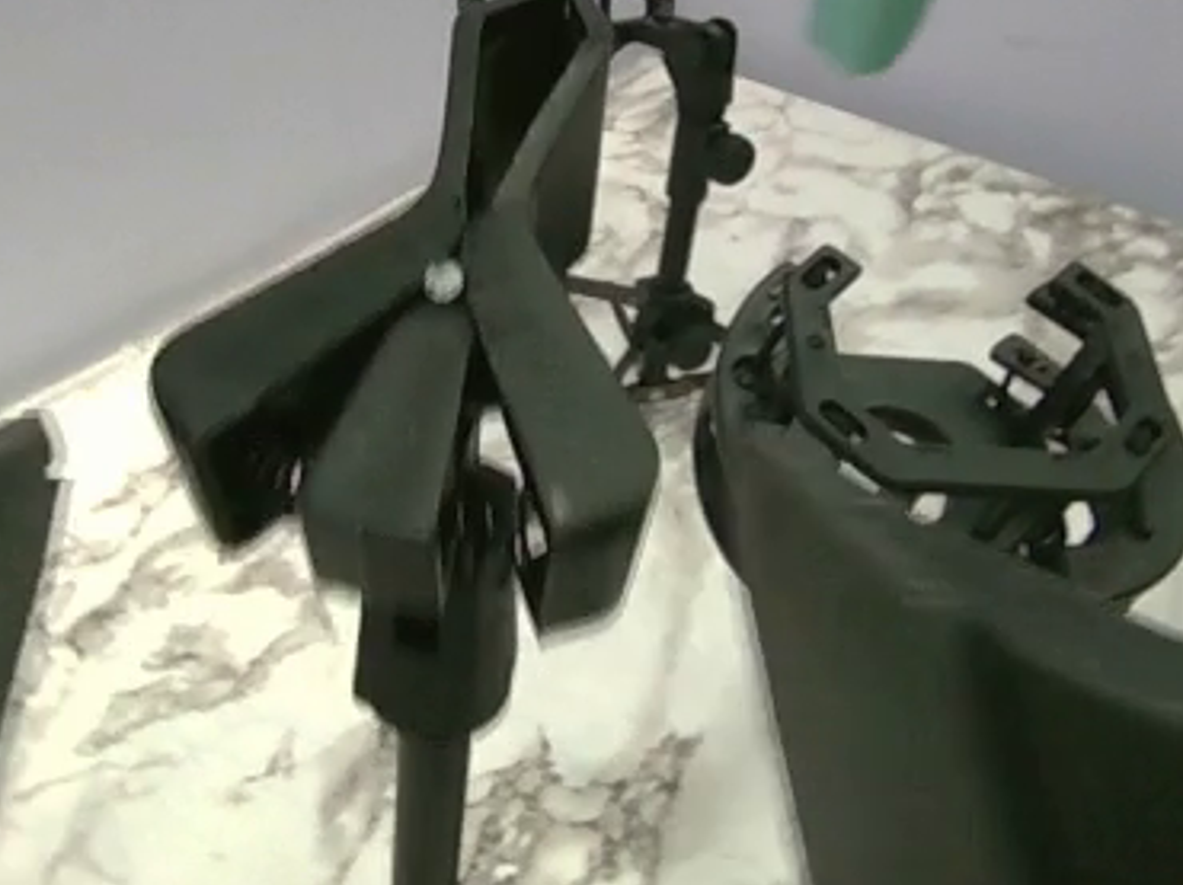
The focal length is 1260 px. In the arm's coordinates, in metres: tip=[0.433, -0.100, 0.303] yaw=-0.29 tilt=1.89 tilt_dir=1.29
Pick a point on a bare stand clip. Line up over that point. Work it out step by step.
Bare stand clip: pixel (484, 381)
Where the gripper would land: (389, 457)
Offset right in the picture ≈ 0.010 m
Offset up in the picture ≈ -0.015 m, after correcting for the viewing angle (in raw pixels, the point is above the landing spot)
Picture right, in the arm's axes = (cos(yaw), sin(yaw)) = (cos(-0.29), sin(-0.29)) = (0.958, -0.286)
Picture up, in the arm's axes = (-sin(yaw), cos(yaw)) = (0.286, 0.958)
Move = offset right · picture right + offset up · picture up = 0.010 · (0.958, -0.286) + (-0.015) · (0.286, 0.958) = (0.005, -0.017) m
Goal = tip + move = (0.433, -0.100) + (0.005, -0.017) = (0.438, -0.117) m
Distance to move = √(0.005² + (-0.017)²) = 0.018 m
Lined up before the move (within 0.02 m)? 0.018 < 0.02, so yes
